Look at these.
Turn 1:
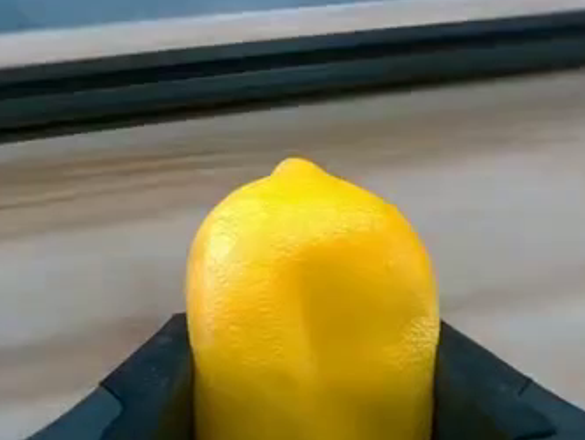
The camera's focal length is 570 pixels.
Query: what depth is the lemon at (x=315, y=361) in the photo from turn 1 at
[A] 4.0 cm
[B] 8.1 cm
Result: [B] 8.1 cm
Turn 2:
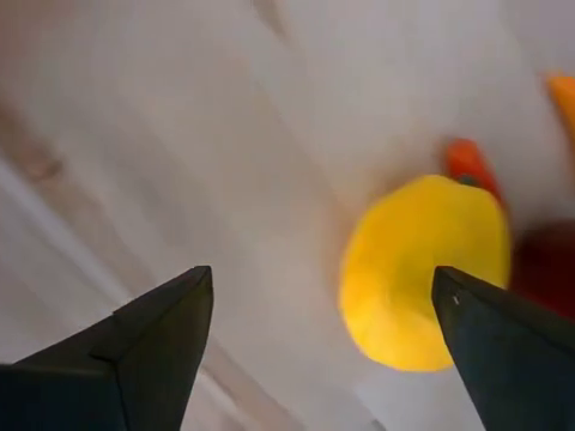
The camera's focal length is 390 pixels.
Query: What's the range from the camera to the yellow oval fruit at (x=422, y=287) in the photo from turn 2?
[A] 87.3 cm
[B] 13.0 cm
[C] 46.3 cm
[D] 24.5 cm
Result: [B] 13.0 cm
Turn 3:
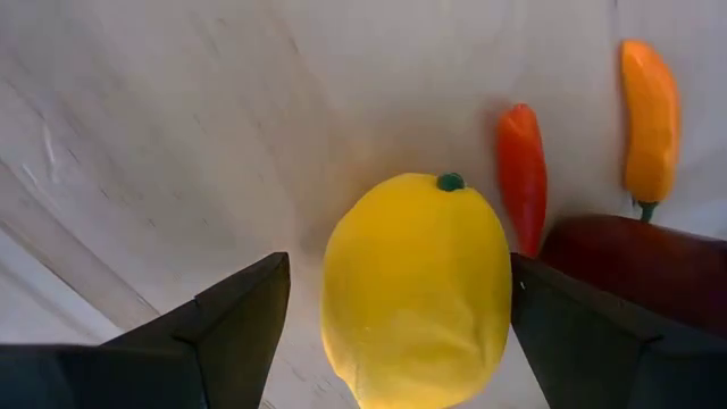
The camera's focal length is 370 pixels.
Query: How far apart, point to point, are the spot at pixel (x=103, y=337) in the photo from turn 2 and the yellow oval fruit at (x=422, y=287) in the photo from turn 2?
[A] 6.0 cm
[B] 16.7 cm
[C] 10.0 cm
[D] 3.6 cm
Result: [C] 10.0 cm
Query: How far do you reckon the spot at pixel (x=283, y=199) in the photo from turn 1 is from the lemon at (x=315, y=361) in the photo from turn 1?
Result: 2.6 cm
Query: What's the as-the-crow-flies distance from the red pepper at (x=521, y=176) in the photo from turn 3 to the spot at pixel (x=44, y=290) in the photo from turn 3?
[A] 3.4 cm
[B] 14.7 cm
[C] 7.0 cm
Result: [B] 14.7 cm
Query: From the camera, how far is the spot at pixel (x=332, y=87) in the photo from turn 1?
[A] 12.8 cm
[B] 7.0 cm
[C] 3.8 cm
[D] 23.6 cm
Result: [D] 23.6 cm
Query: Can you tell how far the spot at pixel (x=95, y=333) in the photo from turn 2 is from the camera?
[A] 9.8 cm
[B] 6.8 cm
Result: [B] 6.8 cm
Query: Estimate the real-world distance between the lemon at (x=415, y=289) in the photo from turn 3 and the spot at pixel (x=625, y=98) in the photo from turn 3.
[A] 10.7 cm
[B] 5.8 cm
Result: [A] 10.7 cm
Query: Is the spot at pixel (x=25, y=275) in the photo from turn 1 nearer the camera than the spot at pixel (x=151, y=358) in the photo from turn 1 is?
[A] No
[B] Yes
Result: [A] No
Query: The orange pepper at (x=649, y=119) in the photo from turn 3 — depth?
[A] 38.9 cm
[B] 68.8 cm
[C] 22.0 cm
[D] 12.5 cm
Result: [D] 12.5 cm
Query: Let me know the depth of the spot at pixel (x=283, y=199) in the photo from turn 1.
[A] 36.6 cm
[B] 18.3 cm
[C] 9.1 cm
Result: [C] 9.1 cm
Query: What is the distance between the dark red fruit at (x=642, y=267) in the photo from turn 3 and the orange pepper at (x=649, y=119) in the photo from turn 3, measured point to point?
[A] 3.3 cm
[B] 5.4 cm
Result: [B] 5.4 cm
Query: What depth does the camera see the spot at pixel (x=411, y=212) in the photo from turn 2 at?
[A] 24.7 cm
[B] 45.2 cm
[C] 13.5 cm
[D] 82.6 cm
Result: [C] 13.5 cm
